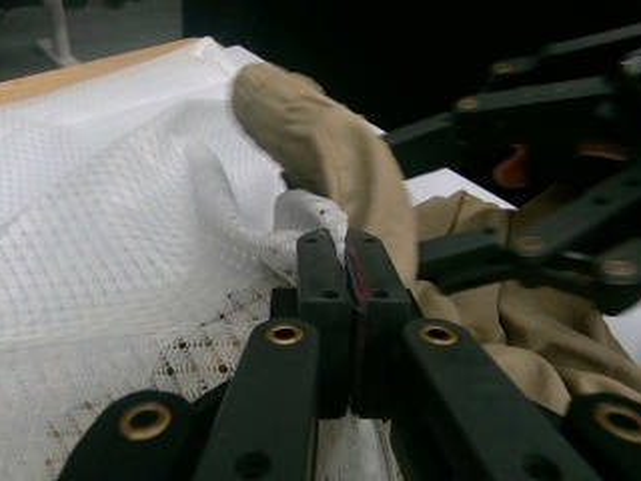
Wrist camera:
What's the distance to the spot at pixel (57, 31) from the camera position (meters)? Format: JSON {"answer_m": 1.357}
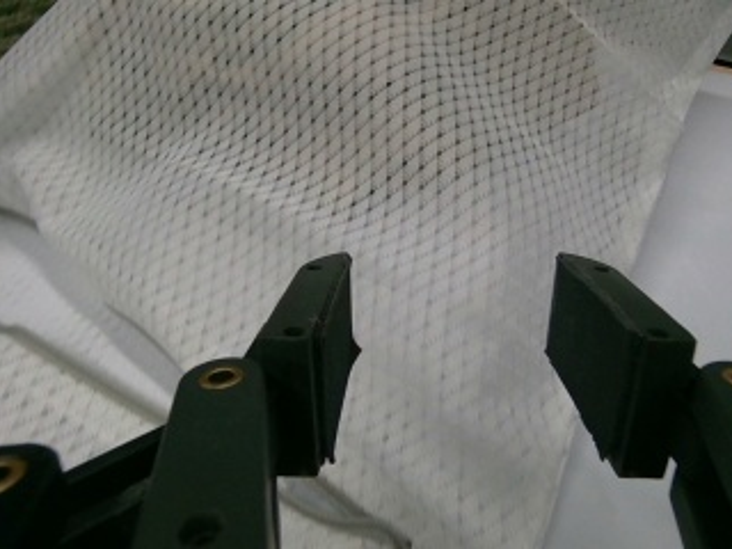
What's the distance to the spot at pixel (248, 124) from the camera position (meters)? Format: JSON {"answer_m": 0.210}
